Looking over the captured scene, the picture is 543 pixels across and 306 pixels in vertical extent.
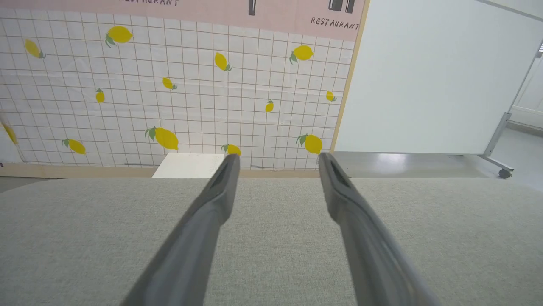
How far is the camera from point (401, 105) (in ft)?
3.494

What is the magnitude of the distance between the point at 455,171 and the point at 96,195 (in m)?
1.622

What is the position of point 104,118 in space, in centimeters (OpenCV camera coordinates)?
(-59.7, -9.6, 73.8)

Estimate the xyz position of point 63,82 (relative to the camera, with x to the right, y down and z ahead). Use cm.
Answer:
(-68.8, -20.8, 66.5)

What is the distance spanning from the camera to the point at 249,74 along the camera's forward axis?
735mm

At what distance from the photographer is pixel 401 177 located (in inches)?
42.76

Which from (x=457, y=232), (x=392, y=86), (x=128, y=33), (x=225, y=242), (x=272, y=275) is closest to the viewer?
(x=272, y=275)

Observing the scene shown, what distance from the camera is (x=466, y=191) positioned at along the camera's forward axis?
15.38 inches

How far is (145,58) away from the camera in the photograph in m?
0.668

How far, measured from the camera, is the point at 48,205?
26.8 cm

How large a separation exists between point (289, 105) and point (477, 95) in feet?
3.672

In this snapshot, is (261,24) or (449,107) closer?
(261,24)

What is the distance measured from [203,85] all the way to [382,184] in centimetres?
63.1

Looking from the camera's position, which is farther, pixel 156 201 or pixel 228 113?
pixel 228 113

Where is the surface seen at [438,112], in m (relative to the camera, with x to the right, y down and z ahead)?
(0.924, -0.176, 1.112)

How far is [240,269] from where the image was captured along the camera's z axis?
20.4cm

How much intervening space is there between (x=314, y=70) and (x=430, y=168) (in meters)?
0.989

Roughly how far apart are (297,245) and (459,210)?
0.291 m

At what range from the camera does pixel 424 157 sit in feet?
4.348

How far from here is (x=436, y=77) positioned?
102.0 centimetres

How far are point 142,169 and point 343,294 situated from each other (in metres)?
0.889

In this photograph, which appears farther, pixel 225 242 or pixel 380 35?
pixel 380 35

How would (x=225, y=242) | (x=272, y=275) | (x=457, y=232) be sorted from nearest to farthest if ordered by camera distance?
(x=272, y=275)
(x=225, y=242)
(x=457, y=232)
